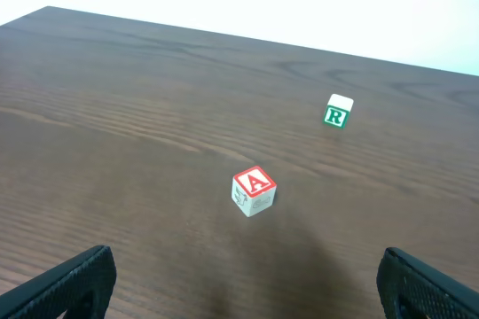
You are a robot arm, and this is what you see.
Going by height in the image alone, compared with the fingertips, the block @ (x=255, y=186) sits higher.
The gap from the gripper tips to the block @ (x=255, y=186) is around 0.167 metres.
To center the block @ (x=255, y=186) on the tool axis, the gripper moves 0.010 metres right and 0.064 metres down.
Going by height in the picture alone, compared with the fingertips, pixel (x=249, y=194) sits higher.
